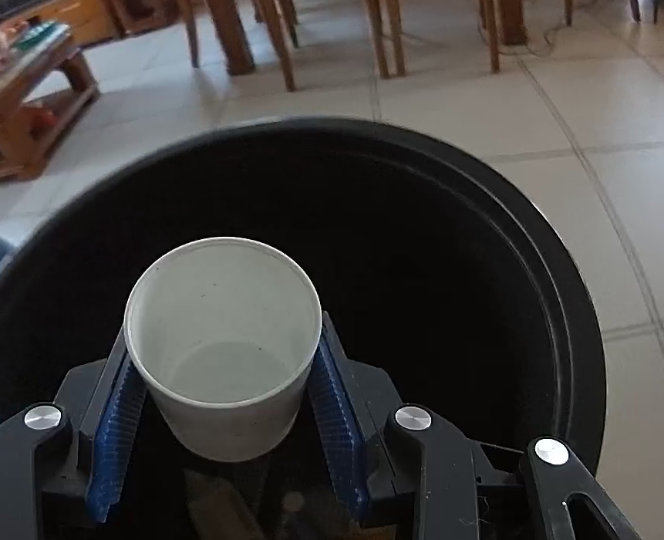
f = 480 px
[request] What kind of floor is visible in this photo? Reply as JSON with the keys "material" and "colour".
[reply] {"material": "tile", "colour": "light grey or beige"}
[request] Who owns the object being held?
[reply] Can't tell from the photo.
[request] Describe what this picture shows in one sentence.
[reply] A gripper with blue pads holds an empty white cup over a round black bin, with wooden furniture legs and a tiled floor in the background.
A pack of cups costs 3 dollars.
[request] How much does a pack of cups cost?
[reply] A pack of cups costs 3 dollars.
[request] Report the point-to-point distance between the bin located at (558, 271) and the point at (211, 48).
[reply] 253.9 centimeters
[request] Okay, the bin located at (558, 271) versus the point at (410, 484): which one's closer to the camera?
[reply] the point at (410, 484)
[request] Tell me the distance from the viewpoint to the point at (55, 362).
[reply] 24.2 centimeters
